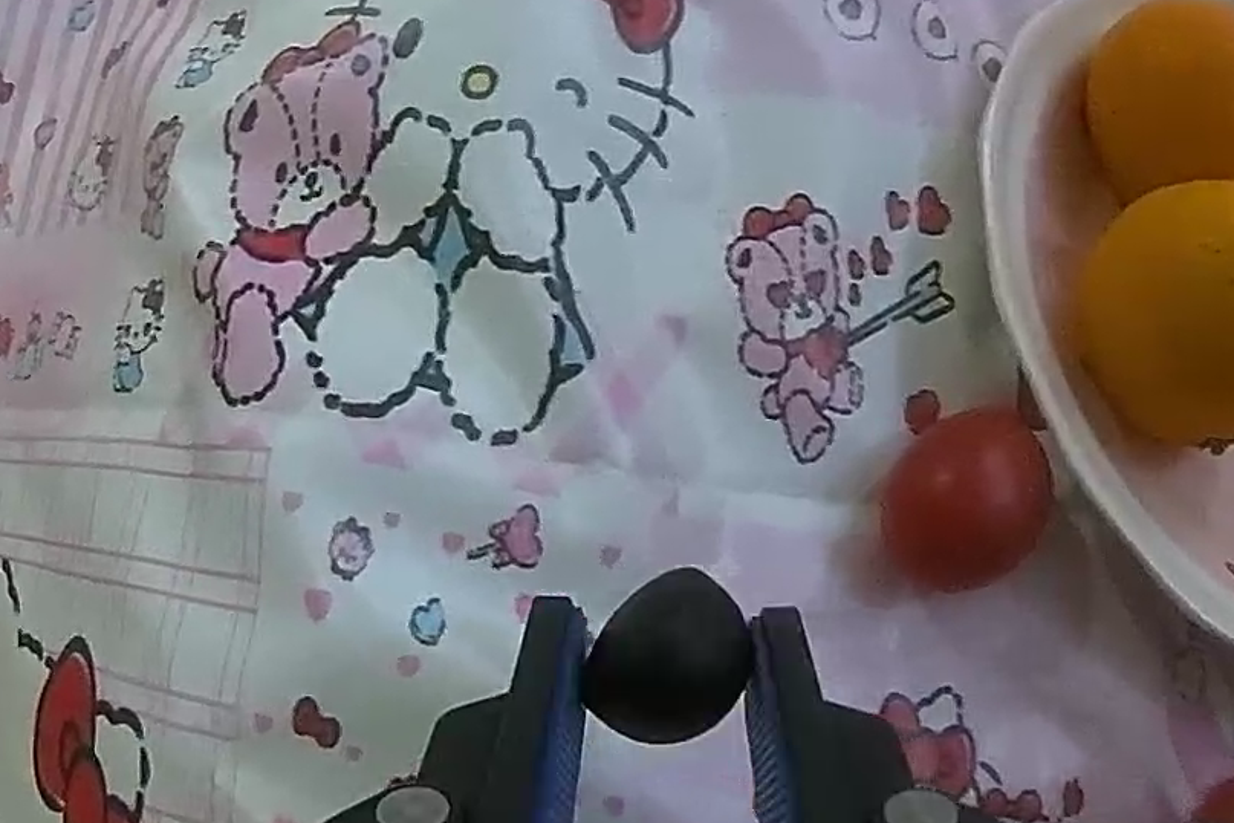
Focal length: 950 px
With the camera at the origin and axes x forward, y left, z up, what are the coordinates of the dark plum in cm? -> (10.7, 0.0, -3.2)
